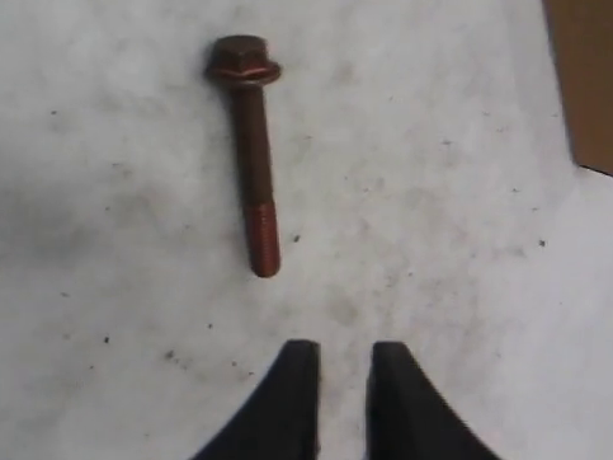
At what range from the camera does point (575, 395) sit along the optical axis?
43.8 cm

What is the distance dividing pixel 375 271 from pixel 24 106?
0.142 meters

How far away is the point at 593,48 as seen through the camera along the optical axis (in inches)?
10.61

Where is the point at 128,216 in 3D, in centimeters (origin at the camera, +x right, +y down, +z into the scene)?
(-4.6, -0.4, 16.7)

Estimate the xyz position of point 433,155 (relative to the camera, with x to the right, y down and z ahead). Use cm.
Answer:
(5.1, -3.0, 25.1)

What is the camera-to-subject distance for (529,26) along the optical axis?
27.5 cm

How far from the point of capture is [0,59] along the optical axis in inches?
5.46

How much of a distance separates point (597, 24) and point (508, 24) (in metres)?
0.036

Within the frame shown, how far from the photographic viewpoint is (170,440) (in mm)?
197

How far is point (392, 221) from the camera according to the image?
9.60 inches

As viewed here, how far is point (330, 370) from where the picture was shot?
0.794 feet

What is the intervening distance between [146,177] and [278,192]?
4.6 cm

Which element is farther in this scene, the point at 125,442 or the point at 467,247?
the point at 467,247

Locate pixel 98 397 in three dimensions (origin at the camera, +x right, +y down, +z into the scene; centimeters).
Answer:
(-5.6, 4.5, 17.5)

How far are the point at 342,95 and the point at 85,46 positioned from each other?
86mm

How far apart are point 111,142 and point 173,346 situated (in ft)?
0.209

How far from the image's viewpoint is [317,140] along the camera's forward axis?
0.675 ft

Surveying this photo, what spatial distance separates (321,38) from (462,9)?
0.248ft

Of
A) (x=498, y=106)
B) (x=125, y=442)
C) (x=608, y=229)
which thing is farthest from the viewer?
(x=608, y=229)

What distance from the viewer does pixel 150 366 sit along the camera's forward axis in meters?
0.184

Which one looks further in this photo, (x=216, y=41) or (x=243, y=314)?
(x=243, y=314)

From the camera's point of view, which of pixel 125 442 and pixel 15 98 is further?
pixel 125 442

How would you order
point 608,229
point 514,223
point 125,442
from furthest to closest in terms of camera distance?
point 608,229 > point 514,223 > point 125,442
